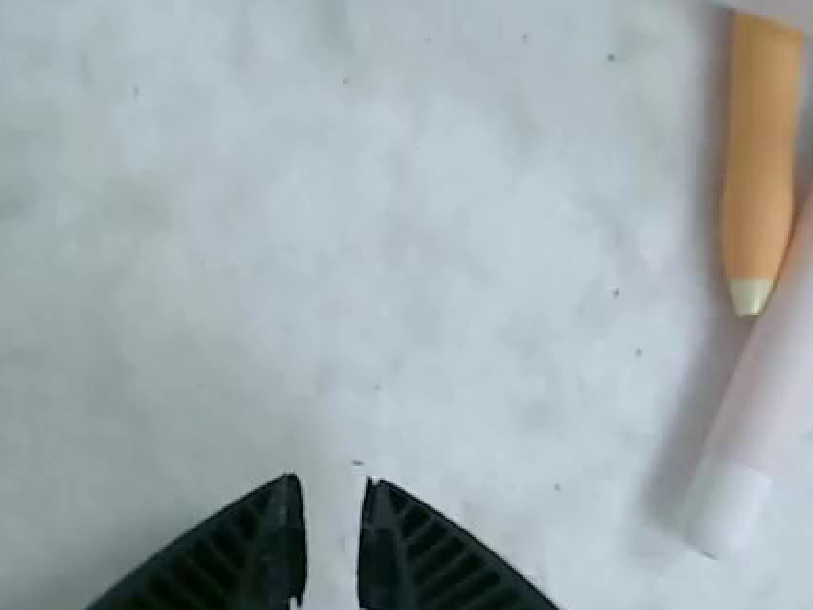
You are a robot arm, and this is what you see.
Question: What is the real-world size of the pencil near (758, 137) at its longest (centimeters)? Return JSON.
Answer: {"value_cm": 6.2}

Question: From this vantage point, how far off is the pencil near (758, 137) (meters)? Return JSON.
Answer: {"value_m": 0.183}

